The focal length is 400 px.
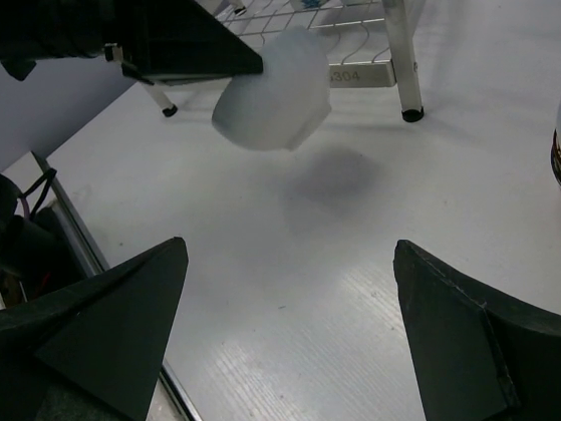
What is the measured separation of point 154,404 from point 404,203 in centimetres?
28.7

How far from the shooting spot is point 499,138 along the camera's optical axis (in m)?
0.364

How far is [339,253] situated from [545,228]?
0.559 feet

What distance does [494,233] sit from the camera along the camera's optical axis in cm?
31.7

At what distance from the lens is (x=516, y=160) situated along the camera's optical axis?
1.127 ft

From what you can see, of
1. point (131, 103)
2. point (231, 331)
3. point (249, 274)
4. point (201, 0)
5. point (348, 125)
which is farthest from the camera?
point (201, 0)

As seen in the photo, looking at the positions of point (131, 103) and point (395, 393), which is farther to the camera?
point (131, 103)

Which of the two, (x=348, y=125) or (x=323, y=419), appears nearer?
(x=323, y=419)

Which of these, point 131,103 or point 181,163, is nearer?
point 181,163

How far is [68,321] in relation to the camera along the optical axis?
79 mm

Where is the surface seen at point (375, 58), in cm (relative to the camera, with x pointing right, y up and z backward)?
(12.3, 19.7, -49.9)

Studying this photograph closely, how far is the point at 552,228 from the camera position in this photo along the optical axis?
30.0cm

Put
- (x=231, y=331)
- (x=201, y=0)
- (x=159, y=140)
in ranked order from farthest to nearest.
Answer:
(x=201, y=0) → (x=159, y=140) → (x=231, y=331)

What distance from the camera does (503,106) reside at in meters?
0.382

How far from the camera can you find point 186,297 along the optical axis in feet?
1.341

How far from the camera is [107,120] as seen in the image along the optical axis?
0.696 meters

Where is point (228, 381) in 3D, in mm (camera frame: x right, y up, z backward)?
(-44, -145, -340)

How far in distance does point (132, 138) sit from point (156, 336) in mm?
561

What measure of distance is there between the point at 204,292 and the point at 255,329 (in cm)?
7.5

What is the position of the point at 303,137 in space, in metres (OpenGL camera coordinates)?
(0.020, 0.063, -0.341)

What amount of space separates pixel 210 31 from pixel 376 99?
0.245 m

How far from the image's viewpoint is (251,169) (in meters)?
0.477

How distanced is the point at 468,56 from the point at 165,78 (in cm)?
34.7
